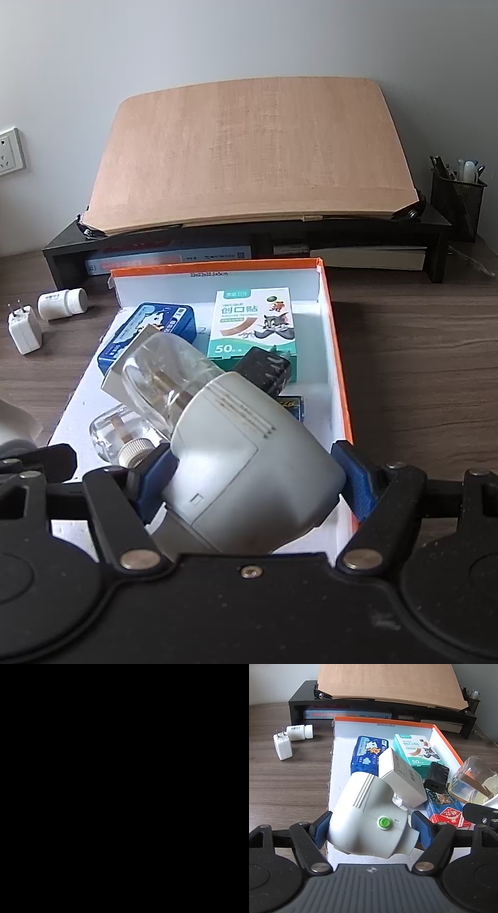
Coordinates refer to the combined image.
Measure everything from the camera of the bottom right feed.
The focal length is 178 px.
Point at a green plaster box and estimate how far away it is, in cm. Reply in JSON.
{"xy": [415, 752], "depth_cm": 30.8}
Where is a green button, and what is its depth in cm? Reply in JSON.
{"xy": [385, 823], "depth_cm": 10.8}
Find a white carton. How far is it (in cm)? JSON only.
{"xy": [404, 778], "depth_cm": 22.1}
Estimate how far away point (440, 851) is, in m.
0.070
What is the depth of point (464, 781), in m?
0.144
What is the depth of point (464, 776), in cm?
14.2
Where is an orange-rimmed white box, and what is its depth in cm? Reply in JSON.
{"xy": [445, 741], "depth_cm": 33.4}
